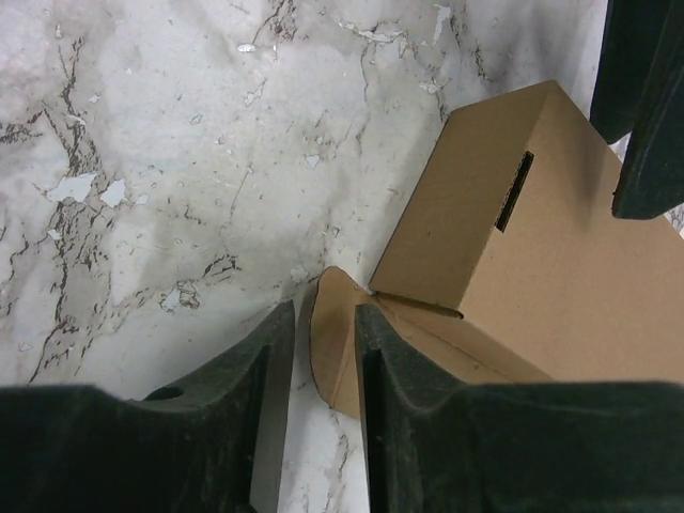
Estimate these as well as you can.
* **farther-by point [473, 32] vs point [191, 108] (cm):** 5.6
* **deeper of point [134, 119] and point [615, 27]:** point [615, 27]
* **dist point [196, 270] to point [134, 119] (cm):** 5.2
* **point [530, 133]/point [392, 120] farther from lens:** point [392, 120]
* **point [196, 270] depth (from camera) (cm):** 14.3
